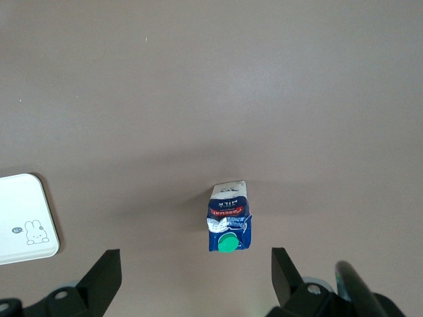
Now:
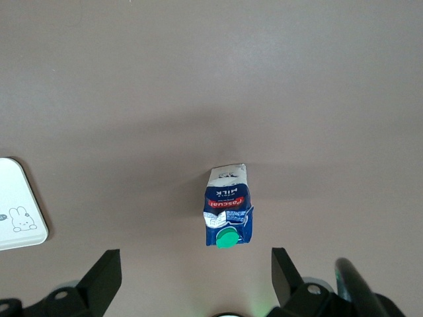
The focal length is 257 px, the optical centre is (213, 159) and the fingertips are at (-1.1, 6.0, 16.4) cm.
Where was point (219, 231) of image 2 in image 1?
[221, 236]
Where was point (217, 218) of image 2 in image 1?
[219, 223]
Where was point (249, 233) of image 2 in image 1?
[248, 240]
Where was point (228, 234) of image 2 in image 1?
[229, 239]
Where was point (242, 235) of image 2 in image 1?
[242, 241]
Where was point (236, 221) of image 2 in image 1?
[236, 227]
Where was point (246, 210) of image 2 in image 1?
[245, 217]
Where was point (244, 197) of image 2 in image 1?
[243, 207]
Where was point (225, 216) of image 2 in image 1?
[226, 222]
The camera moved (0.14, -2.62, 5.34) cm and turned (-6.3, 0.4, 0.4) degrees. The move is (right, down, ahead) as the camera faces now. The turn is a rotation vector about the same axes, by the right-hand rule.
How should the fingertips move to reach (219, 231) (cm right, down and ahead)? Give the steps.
Same point in image 1: (221, 236)
Lens distortion: small
Corrected for the turn = (221, 236) rotated by (6.3, -0.4, -0.4) degrees = (219, 206)
Shift in y = 206 - 231 = -25 px
Pixels from centre = 206 - 159 = 47 px
Depth = (focal length * move down - pixels from centre * move ahead) / shift = (257 * (-2.62) - 47 * 5.34) / (-25) = (-673.34 - 250.98) / (-25) = -924.32 / (-25) = 37.0 cm
Right of the camera = (x - centre x) * depth / focal length = (219 - 213) * 37.0 / 257 = 0.9 cm
Down from the camera = (y - centre y) * depth / focal length = (231 - 159) * 37.0 / 257 = 10.4 cm
Offset = (right, down, depth) - fingertips = (0.9, 10.4, 37.0) - (-1.1, 6.0, 16.4) = (2.0, 4.4, 20.6) cm
Between the fingers? no
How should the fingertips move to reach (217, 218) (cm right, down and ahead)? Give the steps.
Same point in image 1: (219, 223)
Lens distortion: small
Corrected for the turn = (219, 223) rotated by (6.3, -0.4, -0.4) degrees = (217, 194)
Shift in y = 194 - 218 = -24 px
Pixels from centre = 194 - 159 = 35 px
Depth = (focal length * move down - pixels from centre * move ahead) / shift = (257 * (-2.62) - 35 * 5.34) / (-24) = (-673.34 - 186.9) / (-24) = -860.24 / (-24) = 35.8 cm
Right of the camera = (x - centre x) * depth / focal length = (217 - 213) * 35.8 / 257 = 0.6 cm
Down from the camera = (y - centre y) * depth / focal length = (218 - 159) * 35.8 / 257 = 8.2 cm
Offset = (right, down, depth) - fingertips = (0.6, 8.2, 35.8) - (-1.1, 6.0, 16.4) = (1.7, 2.2, 19.4) cm
Between the fingers? no
